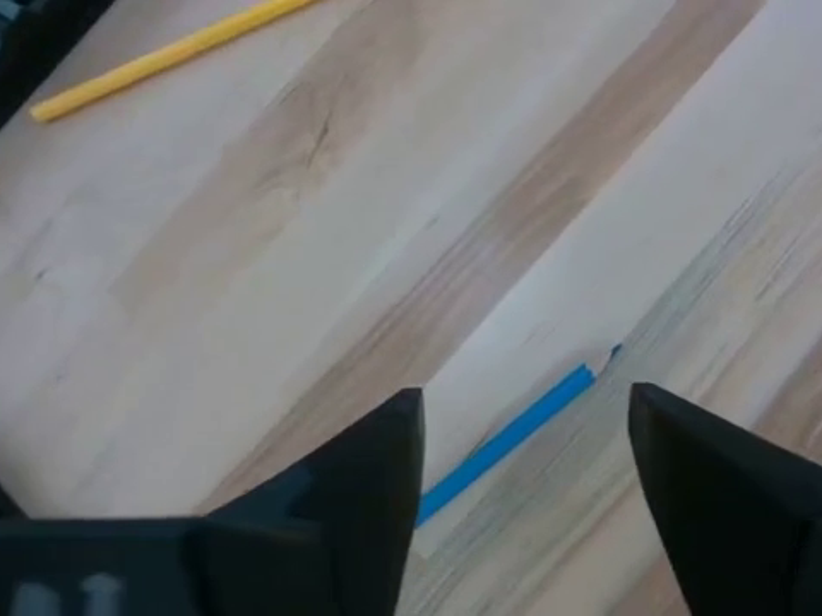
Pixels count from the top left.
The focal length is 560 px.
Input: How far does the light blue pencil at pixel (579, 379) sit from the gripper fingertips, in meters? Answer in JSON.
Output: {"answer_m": 0.098}
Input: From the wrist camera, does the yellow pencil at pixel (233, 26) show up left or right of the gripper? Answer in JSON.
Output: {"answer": "left"}
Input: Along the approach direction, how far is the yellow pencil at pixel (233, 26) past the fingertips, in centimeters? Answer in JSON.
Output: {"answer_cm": 16.8}
